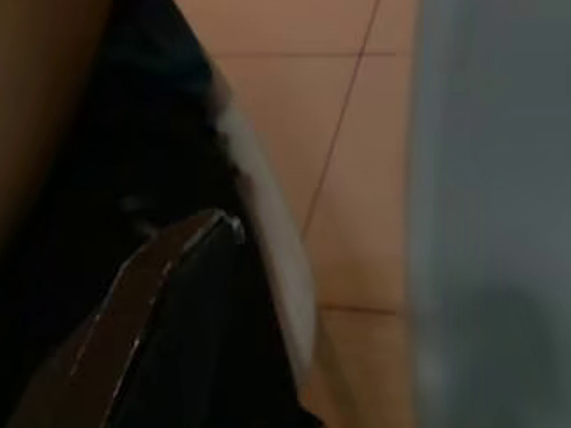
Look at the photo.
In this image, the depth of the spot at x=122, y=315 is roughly 3 inches.
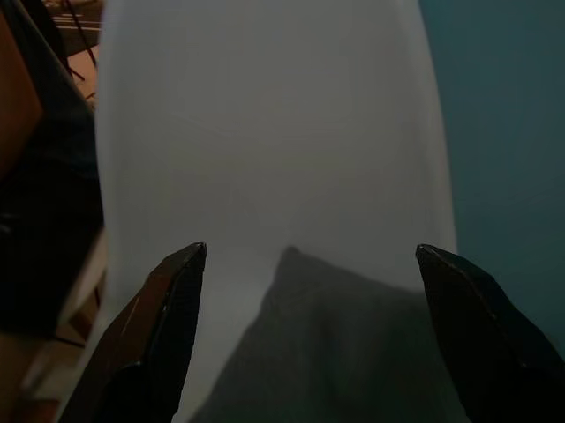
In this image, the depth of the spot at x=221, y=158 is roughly 15 inches.
